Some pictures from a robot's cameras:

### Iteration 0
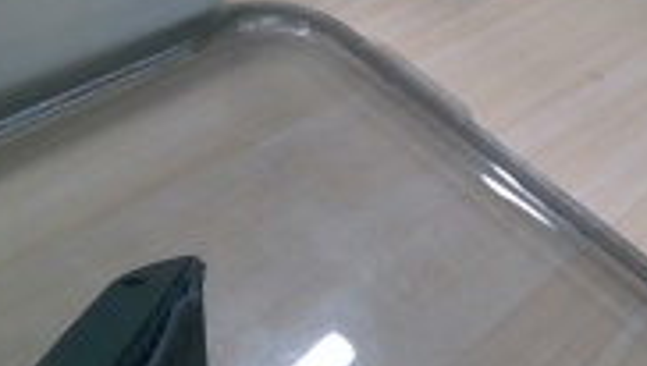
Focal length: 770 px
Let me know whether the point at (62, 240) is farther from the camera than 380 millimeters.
No
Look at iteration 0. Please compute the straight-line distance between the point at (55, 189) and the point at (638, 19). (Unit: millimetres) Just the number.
219
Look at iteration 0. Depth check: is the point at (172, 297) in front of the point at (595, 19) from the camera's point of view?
Yes

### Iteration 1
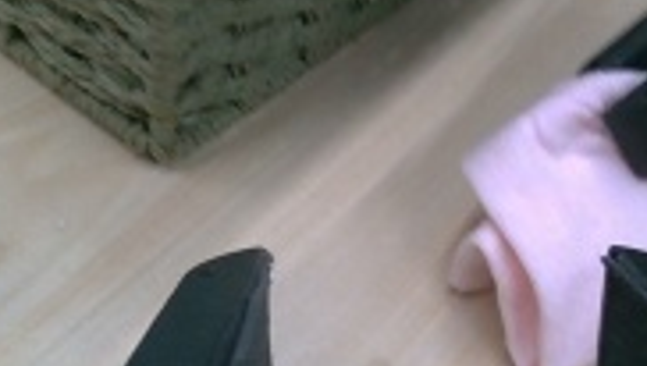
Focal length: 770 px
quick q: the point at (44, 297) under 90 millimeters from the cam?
No
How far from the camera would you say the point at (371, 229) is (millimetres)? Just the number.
208
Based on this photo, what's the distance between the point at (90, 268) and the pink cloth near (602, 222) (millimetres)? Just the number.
123
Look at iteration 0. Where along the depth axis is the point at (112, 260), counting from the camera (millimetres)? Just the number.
183

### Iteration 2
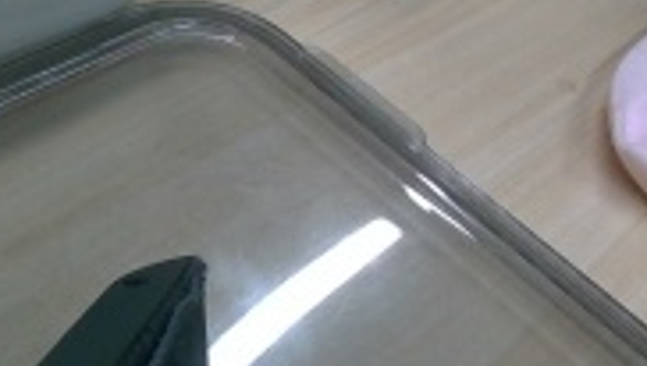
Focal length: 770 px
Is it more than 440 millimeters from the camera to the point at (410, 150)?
No
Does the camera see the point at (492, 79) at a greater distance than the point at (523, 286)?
Yes
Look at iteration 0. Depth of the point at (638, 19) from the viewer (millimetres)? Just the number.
293
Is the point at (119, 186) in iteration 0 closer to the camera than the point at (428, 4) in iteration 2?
Yes
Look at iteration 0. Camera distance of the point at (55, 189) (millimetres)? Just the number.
195
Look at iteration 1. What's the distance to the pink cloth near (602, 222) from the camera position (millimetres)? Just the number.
182
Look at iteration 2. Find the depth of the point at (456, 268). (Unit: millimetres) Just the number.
179
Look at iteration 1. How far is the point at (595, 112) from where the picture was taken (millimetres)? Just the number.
185
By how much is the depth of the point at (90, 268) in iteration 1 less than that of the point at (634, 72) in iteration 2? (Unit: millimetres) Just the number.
50
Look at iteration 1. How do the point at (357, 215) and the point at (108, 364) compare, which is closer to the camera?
point at (108, 364)
